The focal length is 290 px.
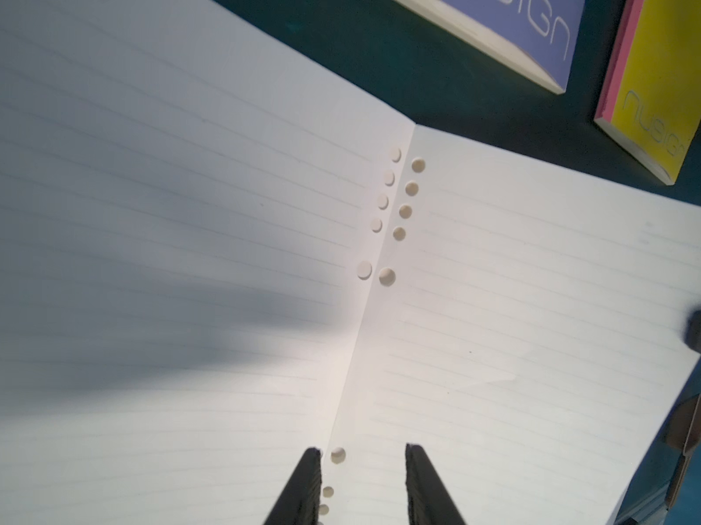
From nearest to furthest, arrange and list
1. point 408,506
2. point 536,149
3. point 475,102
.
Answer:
1. point 408,506
2. point 475,102
3. point 536,149

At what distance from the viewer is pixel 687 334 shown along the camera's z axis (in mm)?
121

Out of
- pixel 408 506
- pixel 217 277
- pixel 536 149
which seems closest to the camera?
pixel 408 506

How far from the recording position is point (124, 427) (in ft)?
0.35

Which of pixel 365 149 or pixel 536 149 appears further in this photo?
pixel 536 149

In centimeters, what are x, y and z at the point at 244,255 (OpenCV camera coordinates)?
(-4.0, -0.2, 11.3)

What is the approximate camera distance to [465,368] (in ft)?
0.45

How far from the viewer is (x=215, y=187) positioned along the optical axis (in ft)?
0.34

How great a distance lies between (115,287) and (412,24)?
14.5 centimetres

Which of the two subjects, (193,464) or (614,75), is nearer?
(193,464)

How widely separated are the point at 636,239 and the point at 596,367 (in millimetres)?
56

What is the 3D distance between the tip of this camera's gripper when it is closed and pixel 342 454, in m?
0.07

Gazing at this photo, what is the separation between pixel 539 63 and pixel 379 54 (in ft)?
0.30

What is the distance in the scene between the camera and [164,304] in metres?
0.10

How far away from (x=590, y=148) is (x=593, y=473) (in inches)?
7.17

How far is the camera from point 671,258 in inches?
4.74

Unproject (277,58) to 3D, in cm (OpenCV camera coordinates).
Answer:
(-2.5, -6.6, 10.6)

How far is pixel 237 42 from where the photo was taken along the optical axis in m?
0.10

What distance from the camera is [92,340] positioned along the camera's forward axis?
98mm

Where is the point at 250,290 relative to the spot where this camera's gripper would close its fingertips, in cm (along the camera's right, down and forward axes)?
(-4.4, -4.5, 2.4)

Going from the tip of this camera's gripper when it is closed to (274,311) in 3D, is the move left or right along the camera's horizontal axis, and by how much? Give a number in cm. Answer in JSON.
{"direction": "left", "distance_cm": 3.6}

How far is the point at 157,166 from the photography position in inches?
3.84

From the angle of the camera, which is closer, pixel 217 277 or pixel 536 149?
pixel 217 277

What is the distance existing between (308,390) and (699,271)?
179 millimetres

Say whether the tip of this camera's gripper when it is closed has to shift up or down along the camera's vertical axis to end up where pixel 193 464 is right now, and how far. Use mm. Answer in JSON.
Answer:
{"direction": "down", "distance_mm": 22}

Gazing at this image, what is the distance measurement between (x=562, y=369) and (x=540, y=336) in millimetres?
17

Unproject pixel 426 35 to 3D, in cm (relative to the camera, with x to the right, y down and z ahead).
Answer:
(3.3, -9.0, 12.9)
